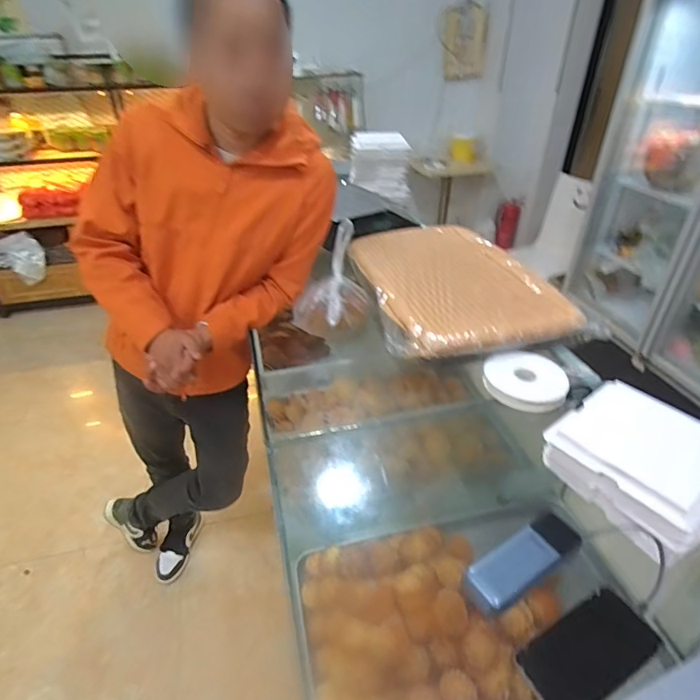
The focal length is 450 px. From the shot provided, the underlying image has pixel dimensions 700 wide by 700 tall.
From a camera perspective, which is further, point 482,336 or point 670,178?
point 670,178

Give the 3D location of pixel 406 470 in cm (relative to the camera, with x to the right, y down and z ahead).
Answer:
(13.4, 28.6, 109.4)

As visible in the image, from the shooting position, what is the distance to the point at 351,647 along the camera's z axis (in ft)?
2.310

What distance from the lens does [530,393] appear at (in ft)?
2.766

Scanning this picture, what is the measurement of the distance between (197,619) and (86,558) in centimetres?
51.0

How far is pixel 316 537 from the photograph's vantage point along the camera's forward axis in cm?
103.8

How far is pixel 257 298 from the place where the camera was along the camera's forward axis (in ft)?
3.278

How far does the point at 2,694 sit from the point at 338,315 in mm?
1549

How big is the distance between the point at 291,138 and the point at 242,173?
0.385 feet

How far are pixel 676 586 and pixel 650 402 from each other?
32.6 cm

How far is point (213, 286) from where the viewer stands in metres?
0.941

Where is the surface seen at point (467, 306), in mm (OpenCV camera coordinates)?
(251, -95, 982)

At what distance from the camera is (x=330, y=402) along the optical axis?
1208mm

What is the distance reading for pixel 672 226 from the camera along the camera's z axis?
2055 mm

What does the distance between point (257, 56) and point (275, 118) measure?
11.5cm

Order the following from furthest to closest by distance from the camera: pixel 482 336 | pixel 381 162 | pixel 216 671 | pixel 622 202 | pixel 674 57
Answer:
pixel 622 202 → pixel 674 57 → pixel 381 162 → pixel 216 671 → pixel 482 336

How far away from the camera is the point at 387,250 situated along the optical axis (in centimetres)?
121.9

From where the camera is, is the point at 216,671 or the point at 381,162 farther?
the point at 381,162

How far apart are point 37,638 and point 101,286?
1.271 metres

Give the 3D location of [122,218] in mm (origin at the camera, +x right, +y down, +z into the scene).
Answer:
(-462, -267, 902)

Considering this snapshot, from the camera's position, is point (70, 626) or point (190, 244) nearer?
point (190, 244)

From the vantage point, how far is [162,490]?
1.526m

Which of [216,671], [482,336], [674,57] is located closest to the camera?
[482,336]
